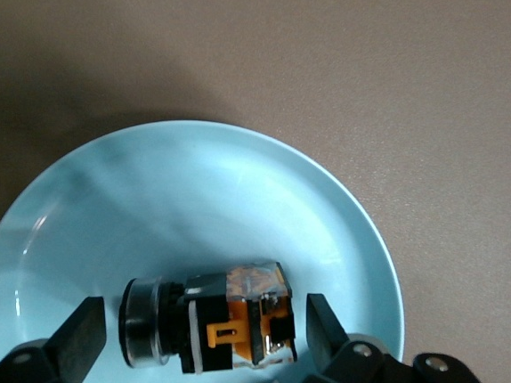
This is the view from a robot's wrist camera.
### Exercise: find the lateral displacement from the fingertips to the blue plate @ <191, 196>.
left: 0.6 centimetres

### Could you work out how far sideways the hand needs to shift to line up with the orange switch @ <226, 321>?
right: 0.9 centimetres

